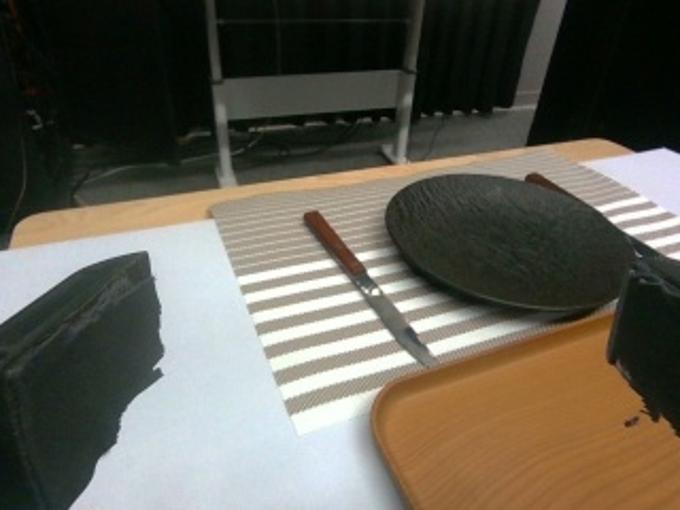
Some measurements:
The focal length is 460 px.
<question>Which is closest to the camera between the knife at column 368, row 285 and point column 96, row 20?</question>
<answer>the knife at column 368, row 285</answer>
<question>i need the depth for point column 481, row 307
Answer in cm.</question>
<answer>about 35.0 cm</answer>
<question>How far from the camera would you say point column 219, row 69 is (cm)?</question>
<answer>about 161.5 cm</answer>
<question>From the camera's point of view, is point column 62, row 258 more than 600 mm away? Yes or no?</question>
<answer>no</answer>
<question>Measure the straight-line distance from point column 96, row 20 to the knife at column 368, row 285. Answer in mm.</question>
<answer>about 1608 mm</answer>
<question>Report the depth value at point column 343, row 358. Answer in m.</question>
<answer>about 0.303 m</answer>
